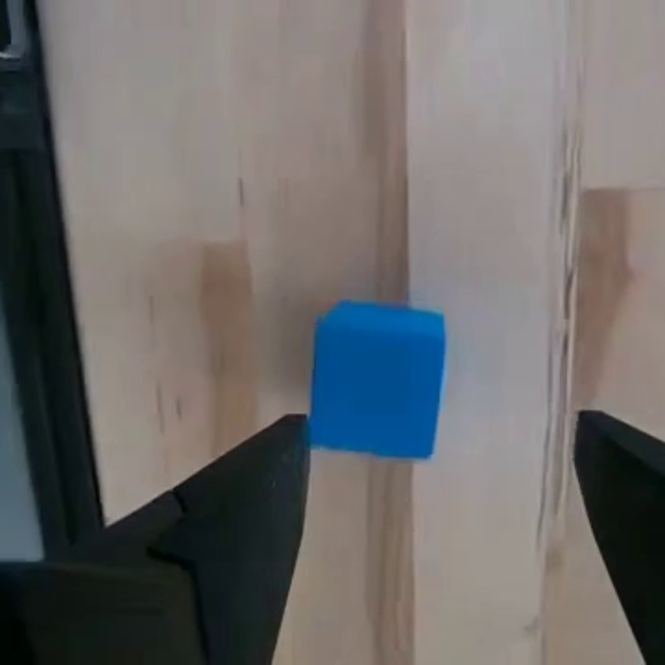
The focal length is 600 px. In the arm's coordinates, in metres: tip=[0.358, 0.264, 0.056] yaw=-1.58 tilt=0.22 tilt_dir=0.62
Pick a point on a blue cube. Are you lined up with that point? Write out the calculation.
Blue cube: at (375, 381)
Where the gripper would land: (458, 363)
Error right in the image ~ -0.018 m
Error up in the image ~ 0.002 m
Image right, in the arm's axes = (cos(yaw), sin(yaw)) = (cos(-1.58), sin(-1.58)) = (-0.009, -1.000)
Image up, in the arm's axes = (-sin(yaw), cos(yaw)) = (1.000, -0.009)
Move = error right * image right + error up * image up = -0.018 * (-0.009, -1.000) + 0.002 * (1.000, -0.009) = (0.002, 0.018) m
New position = tip + move = (0.358, 0.264) + (0.002, 0.018) = (0.360, 0.282) m
Distance to move = sqrt(0.002**2 + 0.018**2) = 0.018 m
Lined up (within 0.02 m)? 0.018 < 0.02, so yes
